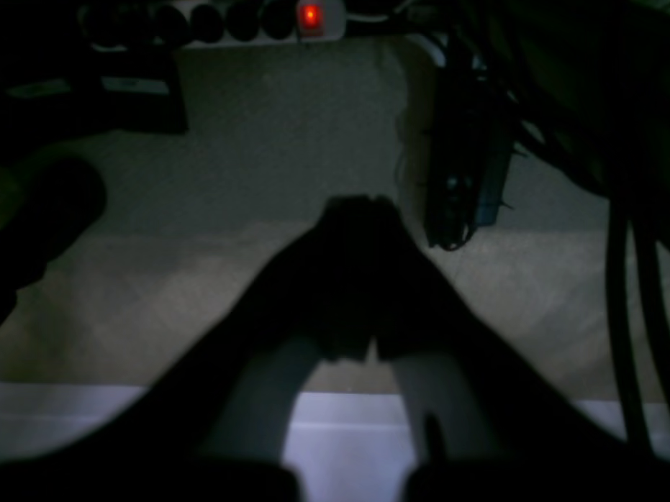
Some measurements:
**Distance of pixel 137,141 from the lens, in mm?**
I'd estimate 698 mm.

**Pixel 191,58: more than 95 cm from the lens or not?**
No.

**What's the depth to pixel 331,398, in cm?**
That's 104.8 cm.

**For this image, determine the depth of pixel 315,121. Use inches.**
Roughly 25.6 in.

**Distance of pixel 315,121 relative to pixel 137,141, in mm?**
Straight line: 316 mm.

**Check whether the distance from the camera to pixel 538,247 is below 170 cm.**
Yes.

